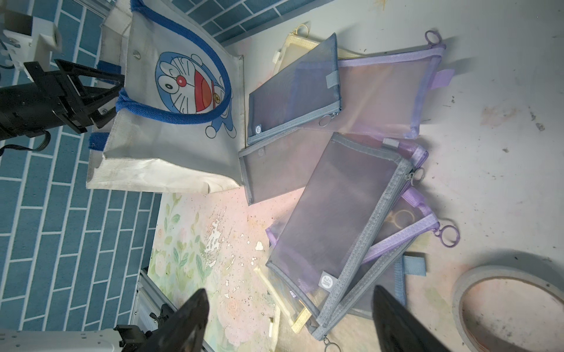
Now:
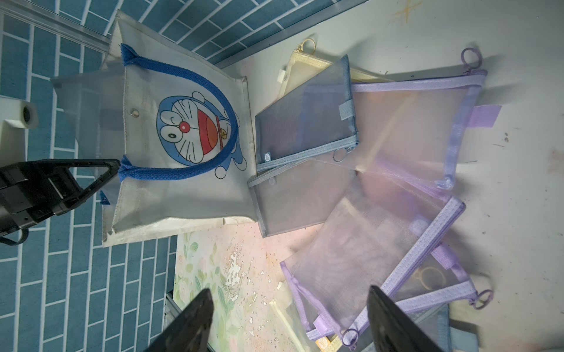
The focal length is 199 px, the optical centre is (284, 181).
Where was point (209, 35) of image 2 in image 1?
[212, 14]
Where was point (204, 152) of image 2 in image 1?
[197, 109]
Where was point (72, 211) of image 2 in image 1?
[53, 167]
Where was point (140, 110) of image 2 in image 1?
[142, 54]
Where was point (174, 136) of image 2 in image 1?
[171, 87]
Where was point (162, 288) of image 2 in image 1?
[137, 263]
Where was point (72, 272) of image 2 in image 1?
[44, 230]
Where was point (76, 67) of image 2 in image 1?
[76, 25]
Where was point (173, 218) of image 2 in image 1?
[161, 161]
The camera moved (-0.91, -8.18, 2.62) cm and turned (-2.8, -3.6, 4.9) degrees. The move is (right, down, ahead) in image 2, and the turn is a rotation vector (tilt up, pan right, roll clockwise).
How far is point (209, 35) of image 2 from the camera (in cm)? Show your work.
In image 1: (212, 14)
Lens distortion: small, but non-square pixels can throw off triangulation
Depth by eye ≈ 46.5 cm
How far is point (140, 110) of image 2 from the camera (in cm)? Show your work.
In image 1: (142, 54)
Lens distortion: small, but non-square pixels can throw off triangulation
Depth by eye ≈ 27.4 cm
